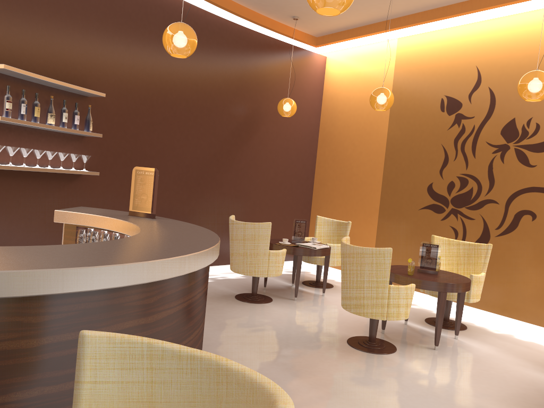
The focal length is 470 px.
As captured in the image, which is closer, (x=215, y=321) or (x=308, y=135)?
(x=215, y=321)

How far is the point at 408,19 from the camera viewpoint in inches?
261

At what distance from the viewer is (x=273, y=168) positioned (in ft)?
26.0

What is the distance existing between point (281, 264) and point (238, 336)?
1427mm

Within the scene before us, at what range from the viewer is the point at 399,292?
423 centimetres

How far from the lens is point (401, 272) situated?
4.91 metres

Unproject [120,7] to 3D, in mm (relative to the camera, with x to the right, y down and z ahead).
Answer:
(-1781, -2313, 5552)

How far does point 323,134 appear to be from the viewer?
27.7ft

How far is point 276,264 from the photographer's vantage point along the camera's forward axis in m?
5.66

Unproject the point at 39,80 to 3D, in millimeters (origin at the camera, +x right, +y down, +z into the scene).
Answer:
(-2221, -1180, 4501)

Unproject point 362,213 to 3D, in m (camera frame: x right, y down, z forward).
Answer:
(1.48, 0.15, 7.67)

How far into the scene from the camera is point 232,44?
23.3 feet

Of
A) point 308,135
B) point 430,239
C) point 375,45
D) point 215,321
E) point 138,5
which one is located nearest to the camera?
point 215,321

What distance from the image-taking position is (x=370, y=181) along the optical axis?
7583 millimetres

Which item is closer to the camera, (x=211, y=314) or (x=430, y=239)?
(x=211, y=314)

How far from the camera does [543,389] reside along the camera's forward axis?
12.9ft

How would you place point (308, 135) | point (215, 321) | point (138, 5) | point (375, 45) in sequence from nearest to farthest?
point (215, 321), point (138, 5), point (375, 45), point (308, 135)

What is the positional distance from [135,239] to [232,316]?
264cm

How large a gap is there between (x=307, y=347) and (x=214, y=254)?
201 cm

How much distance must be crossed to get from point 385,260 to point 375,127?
3853 millimetres

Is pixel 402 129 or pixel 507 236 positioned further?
pixel 402 129

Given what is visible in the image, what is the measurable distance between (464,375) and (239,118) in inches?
190

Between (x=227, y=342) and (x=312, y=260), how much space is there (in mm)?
2785
